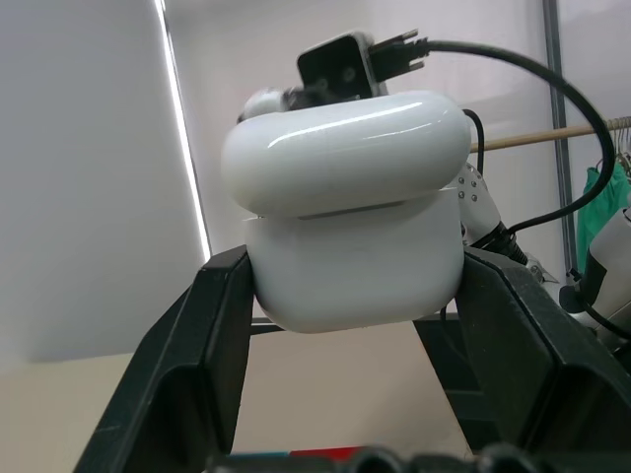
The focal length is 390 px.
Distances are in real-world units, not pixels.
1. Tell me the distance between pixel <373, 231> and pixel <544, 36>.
114.8cm.
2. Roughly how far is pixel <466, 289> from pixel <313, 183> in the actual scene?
4.5cm.
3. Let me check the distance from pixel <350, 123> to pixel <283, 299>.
4.1cm.
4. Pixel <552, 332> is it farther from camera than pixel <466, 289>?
No.
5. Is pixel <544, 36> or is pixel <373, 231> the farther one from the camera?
Pixel <544, 36>.
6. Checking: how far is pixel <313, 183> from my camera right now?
7.5cm.
